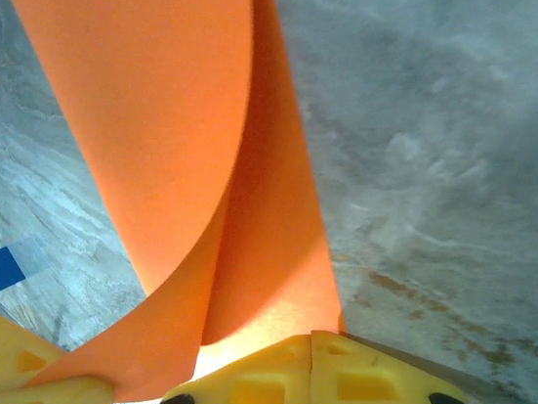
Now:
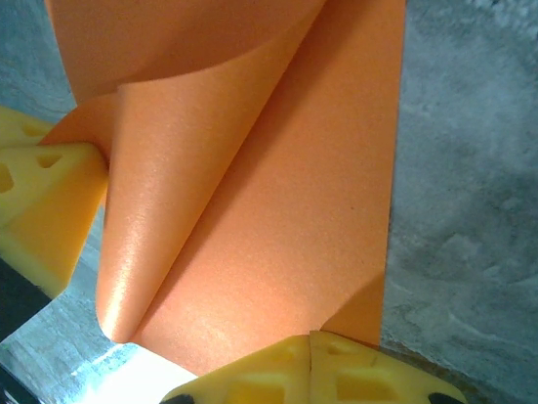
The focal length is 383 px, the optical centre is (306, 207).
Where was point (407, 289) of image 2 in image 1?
[364, 206]
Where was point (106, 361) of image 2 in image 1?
hidden
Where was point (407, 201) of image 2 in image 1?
[346, 108]
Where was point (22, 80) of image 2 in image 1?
[31, 75]
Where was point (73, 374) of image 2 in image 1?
hidden
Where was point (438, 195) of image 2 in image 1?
[372, 93]
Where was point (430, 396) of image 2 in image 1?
on the gripper
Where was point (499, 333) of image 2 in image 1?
[456, 237]
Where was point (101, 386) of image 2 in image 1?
hidden
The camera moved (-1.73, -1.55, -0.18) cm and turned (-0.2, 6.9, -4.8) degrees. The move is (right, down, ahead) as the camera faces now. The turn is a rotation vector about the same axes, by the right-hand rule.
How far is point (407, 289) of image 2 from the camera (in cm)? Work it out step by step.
Match in image 1: (364, 206)
Lens distortion: small
With the camera's turn undone = (364, 206) rotated by (0.2, -6.9, 4.8) degrees = (317, 208)
Shift in x = 317 - 407 = -90 px
Pixels from centre = 317 - 306 = 11 px
Depth = (focal length × move right - pixels from centre × move ahead) / shift = (383 × (-1.73) - 11 × (-0.18)) / (-90) = (-662.59 - (-1.98)) / (-90) = -660.61 / (-90) = 7.3 cm
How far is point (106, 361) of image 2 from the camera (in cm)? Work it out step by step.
Match in image 1: hidden, so can't triangulate
Estimated depth ≈ 18.7 cm
